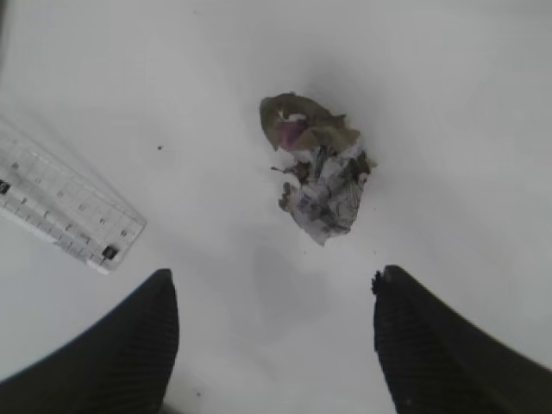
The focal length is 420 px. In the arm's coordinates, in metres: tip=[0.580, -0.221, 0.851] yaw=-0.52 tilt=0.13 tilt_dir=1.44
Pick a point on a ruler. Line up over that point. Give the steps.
Ruler: pixel (47, 197)
Spot straight below the gripper: (278, 206)
Error right in the image ≈ -0.097 m
Error up in the image ≈ 0.003 m
Image right, in the arm's axes = (cos(yaw), sin(yaw)) = (cos(-0.52), sin(-0.52)) = (0.868, -0.497)
Image up, in the arm's axes = (-sin(yaw), cos(yaw)) = (0.497, 0.868)
Move = error right × image right + error up × image up = -0.097 × (0.868, -0.497) + 0.003 × (0.497, 0.868) = (-0.083, 0.051) m
Goal = tip + move = (0.580, -0.221) + (-0.083, 0.051) = (0.497, -0.170) m
Distance to move = √((-0.083)² + 0.051²) = 0.097 m
Lined up already (within 0.02 m)? 0.097 ≥ 0.02, so no
